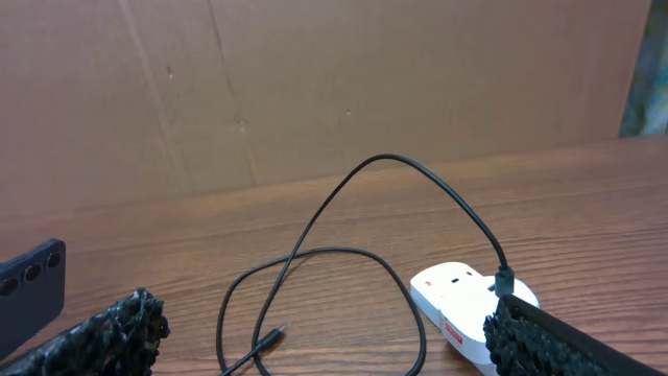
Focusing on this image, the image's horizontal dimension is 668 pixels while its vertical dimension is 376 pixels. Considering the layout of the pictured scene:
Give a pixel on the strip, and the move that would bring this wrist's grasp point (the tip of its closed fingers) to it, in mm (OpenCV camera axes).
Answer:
(459,304), offset (97, 54, 159)

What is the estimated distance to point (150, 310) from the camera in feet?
0.289

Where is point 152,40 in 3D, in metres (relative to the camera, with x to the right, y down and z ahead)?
(-0.293, -0.240, 0.552)

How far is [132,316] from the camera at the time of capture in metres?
0.080

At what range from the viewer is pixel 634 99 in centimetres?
57.0

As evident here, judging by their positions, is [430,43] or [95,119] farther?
[95,119]

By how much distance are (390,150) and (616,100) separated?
0.388 metres

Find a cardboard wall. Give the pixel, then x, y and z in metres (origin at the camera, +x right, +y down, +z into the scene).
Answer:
(334, 95), at (0.006, -0.156, 0.581)

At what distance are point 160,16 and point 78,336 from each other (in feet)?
1.974

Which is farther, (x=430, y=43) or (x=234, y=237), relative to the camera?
(x=430, y=43)

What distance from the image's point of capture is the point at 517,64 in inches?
21.72

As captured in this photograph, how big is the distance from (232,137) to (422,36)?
1.204 feet

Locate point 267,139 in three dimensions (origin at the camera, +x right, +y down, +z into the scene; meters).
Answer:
(-0.115, -0.086, 0.617)

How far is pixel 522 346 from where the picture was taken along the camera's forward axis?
0.267 ft

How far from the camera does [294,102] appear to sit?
58.9 centimetres

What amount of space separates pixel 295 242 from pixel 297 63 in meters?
0.299

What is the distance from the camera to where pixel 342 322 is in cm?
32.4

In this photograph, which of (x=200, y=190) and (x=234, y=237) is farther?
(x=200, y=190)

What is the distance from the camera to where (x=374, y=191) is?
0.555 metres
